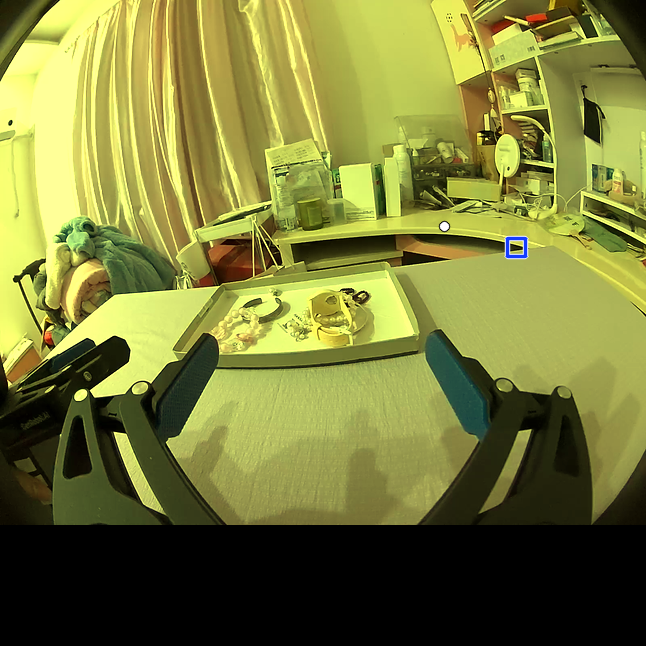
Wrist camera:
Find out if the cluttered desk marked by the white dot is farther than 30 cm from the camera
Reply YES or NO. YES
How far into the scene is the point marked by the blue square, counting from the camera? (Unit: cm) 52.7 cm.
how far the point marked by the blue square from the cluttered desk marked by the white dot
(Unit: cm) About 22.5 cm, straight-line.
